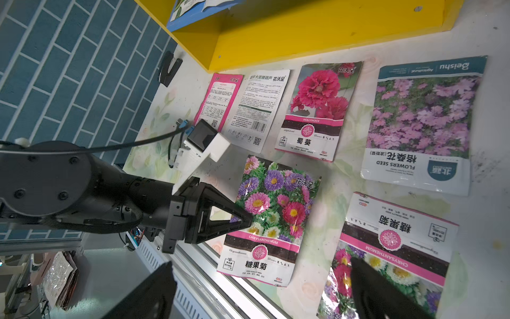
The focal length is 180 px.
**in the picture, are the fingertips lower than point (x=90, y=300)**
No.

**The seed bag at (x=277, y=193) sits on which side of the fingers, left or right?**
Right.

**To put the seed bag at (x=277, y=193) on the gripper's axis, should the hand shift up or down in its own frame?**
Down.

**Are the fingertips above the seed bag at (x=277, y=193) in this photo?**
No.

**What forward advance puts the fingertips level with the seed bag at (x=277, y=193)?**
14.3 cm.

